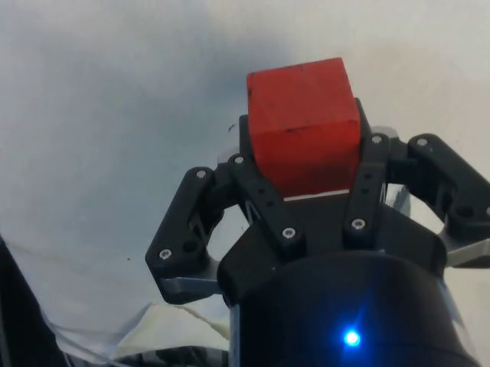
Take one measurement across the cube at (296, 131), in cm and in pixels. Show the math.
True span ≈ 4.1 cm
Endpoints: (250, 139), (361, 120)
Span in pixels = √((361 − 250)² + (139 − 120)²) = 113 px
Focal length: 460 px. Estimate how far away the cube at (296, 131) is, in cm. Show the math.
Depth = focal length × true span / span in pixels = 460 × 4.1 / 113 = 16.7 cm
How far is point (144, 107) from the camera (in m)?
0.353
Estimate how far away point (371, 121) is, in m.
0.356
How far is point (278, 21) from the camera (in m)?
0.302
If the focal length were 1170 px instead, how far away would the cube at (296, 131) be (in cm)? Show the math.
Depth = focal length × true span / span in pixels = 1170 × 4.1 / 113 = 42.5 cm
